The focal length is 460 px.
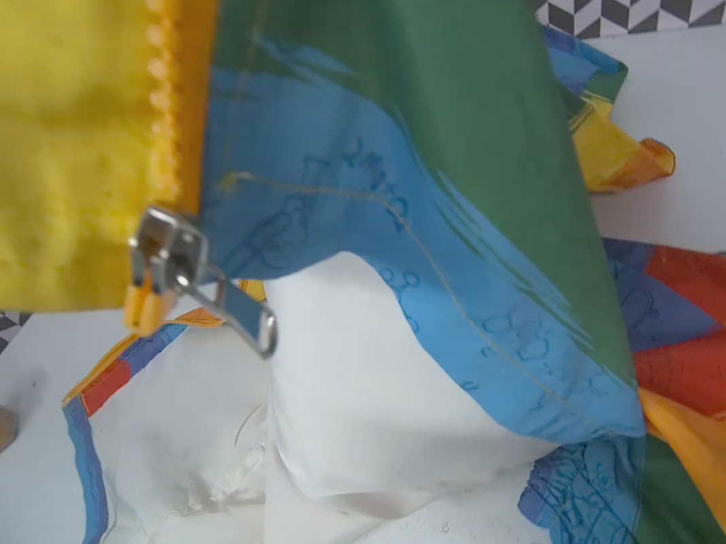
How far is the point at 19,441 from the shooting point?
20.62 inches

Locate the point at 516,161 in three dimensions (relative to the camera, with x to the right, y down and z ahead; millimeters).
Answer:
(39, -26, 122)

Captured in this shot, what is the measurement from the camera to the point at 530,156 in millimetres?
123

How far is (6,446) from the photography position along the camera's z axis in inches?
20.16

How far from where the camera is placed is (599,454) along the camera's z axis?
0.807ft

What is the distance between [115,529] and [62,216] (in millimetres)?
408

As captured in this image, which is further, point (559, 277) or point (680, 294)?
point (680, 294)

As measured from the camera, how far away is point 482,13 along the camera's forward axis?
0.343 ft

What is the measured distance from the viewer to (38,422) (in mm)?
533

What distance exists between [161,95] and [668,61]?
0.565 m

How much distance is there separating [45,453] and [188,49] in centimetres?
58.5

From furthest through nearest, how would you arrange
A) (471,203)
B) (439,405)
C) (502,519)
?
(502,519)
(439,405)
(471,203)

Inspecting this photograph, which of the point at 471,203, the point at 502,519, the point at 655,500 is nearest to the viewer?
the point at 471,203

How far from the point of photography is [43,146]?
0.069m

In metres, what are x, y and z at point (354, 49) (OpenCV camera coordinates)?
(-0.002, -0.043, 0.099)

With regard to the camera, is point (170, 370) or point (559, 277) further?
point (170, 370)

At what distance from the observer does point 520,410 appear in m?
0.175

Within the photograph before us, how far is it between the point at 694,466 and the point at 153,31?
0.783 feet

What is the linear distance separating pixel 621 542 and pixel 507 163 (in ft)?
0.674

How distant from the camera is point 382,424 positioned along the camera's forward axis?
20.0 cm

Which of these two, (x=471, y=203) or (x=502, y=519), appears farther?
(x=502, y=519)

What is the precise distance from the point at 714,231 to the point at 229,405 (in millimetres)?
404

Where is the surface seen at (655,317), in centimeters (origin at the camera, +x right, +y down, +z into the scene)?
(18.3, 2.8, 29.3)
